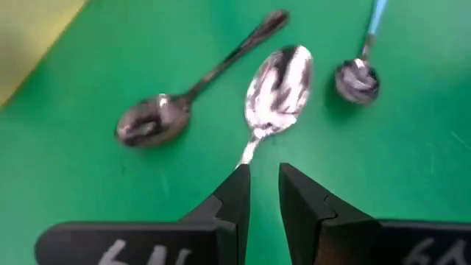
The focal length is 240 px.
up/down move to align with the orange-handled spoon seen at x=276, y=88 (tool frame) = up: 0.027 meters
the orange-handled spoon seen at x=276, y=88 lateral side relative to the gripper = right
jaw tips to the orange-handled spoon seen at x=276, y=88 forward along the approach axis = 0.066 meters
